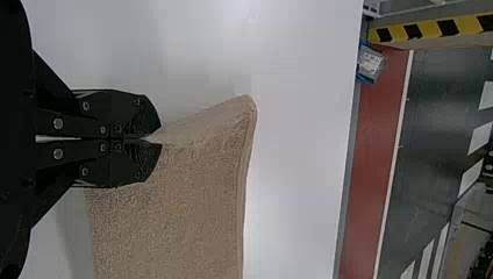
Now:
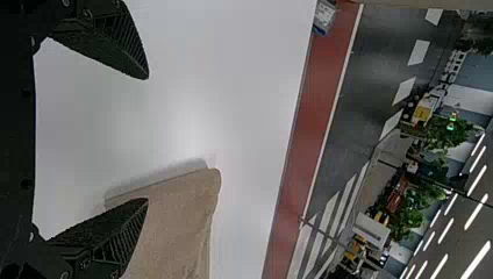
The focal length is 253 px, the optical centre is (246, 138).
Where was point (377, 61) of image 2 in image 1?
[439, 106]
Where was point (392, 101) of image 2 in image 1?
[467, 151]
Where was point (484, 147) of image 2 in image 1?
out of view
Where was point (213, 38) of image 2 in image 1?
[229, 74]
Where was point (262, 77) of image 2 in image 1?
[298, 120]
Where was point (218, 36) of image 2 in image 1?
[235, 71]
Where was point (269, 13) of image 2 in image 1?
[300, 44]
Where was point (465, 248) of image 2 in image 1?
out of view
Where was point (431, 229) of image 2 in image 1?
out of view
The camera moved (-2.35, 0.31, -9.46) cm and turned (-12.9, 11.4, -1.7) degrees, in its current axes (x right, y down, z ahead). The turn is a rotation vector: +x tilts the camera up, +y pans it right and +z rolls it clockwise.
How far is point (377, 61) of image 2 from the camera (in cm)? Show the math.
In image 1: (439, 106)
Lens distortion: small
Without the rotation = (439, 106) rotated by (12.9, -11.4, 1.7) degrees = (378, 58)
Parallax in y = 58 - 61 = -3 px, too small to triangulate
Depth by eye ≈ 373.8 cm
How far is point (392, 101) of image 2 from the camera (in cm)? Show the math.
In image 1: (467, 151)
Lens distortion: small
Without the rotation = (467, 151) rotated by (12.9, -11.4, 1.7) degrees = (393, 101)
Parallax in x = 393 - 392 = 1 px, too small to triangulate
Depth by eye ≈ 563.8 cm
